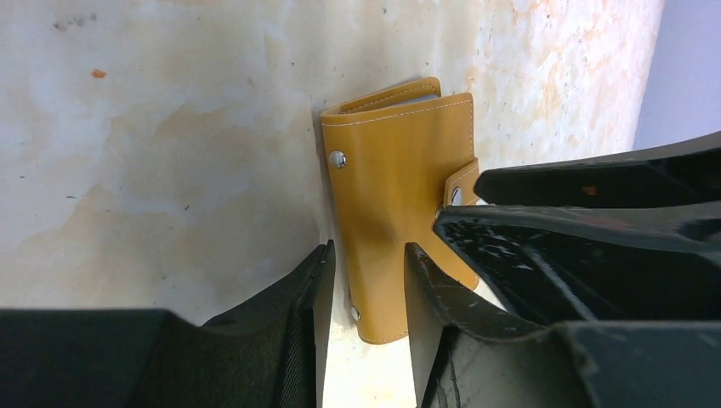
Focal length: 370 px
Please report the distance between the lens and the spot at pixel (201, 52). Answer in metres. 0.104 metres
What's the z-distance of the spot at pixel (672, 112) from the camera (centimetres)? 57.2 centimetres
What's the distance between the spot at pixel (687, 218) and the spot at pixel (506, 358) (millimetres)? 74 millimetres
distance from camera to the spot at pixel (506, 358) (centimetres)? 4.4 centimetres
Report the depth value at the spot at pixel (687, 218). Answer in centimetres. 8.6 centimetres
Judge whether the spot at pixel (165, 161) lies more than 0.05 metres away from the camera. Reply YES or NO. YES
